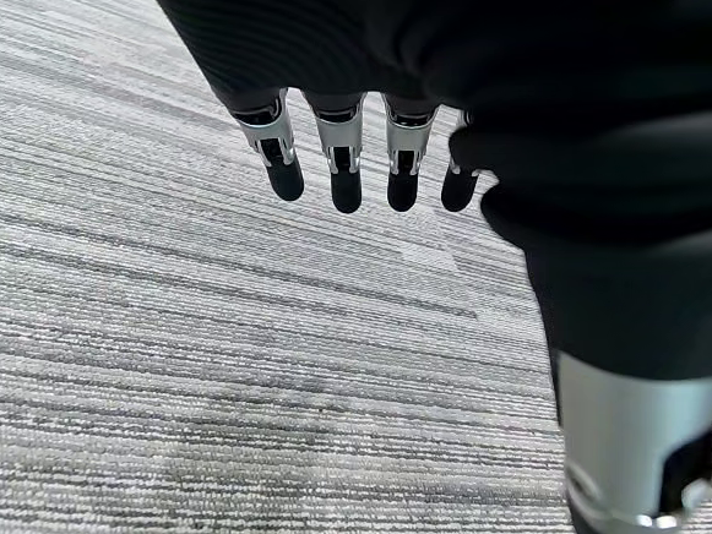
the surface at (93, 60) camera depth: 0.491 meters
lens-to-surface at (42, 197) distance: 0.289 meters
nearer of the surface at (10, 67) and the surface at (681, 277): the surface at (681, 277)
